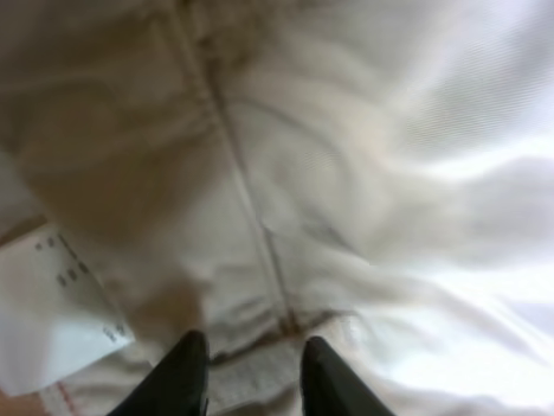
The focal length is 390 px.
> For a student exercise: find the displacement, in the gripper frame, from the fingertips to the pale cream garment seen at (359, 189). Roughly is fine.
Right 26 millimeters; up 36 millimeters; forward 18 millimeters
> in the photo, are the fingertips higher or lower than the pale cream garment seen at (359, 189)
Lower
